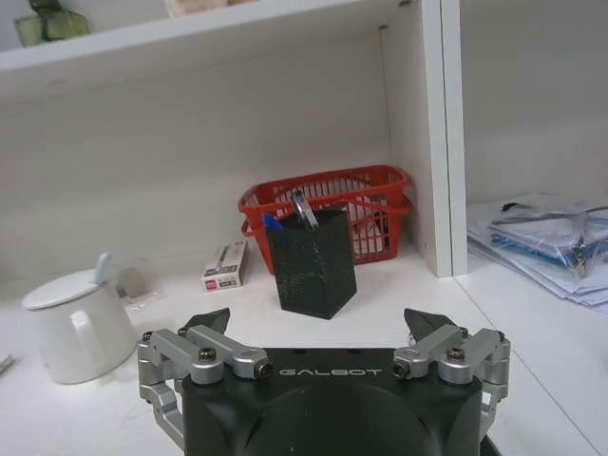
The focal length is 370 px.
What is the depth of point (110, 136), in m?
0.66
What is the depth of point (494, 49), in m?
0.60
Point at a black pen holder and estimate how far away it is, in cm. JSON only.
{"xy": [310, 261], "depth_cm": 41.0}
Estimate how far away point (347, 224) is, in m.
0.45
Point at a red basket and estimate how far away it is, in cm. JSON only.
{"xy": [366, 204], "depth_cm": 49.6}
